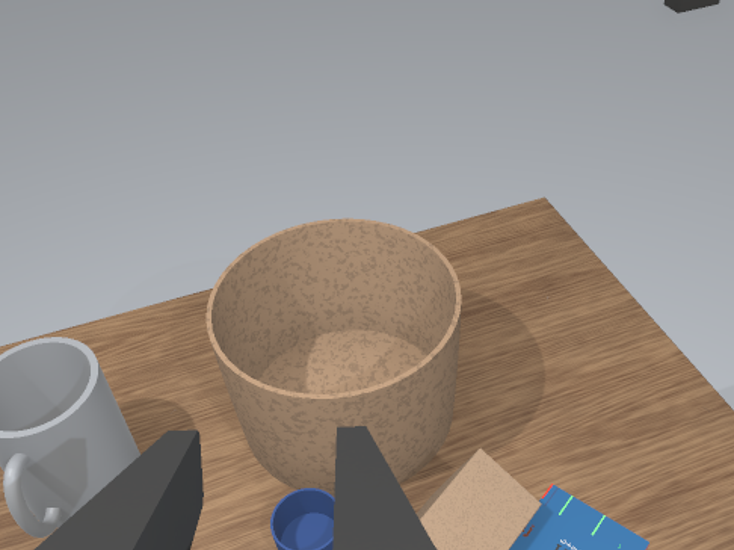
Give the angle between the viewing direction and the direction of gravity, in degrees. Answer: 48 deg
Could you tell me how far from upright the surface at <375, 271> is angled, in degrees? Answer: 2 deg
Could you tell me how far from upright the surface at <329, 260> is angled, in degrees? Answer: 2 deg
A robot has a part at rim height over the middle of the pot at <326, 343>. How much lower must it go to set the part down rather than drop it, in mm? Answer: 116 mm
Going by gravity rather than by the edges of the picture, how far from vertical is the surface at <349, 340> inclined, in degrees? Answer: 90 deg
